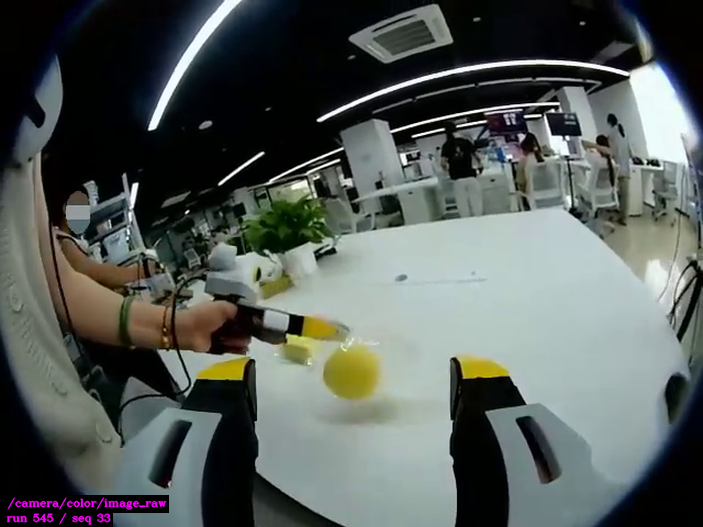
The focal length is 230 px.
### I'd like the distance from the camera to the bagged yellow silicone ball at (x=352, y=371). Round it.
about 27 centimetres

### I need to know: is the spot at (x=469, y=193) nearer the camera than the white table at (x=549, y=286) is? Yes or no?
no

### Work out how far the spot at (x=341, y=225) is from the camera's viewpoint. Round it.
about 367 centimetres

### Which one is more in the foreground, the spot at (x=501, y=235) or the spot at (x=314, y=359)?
the spot at (x=314, y=359)

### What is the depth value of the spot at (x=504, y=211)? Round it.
about 259 centimetres

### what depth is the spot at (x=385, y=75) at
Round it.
about 294 centimetres

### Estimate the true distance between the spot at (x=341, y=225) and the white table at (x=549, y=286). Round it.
about 340 centimetres

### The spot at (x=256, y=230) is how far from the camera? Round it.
about 86 centimetres

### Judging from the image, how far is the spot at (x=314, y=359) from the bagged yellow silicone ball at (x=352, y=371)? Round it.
about 20 centimetres

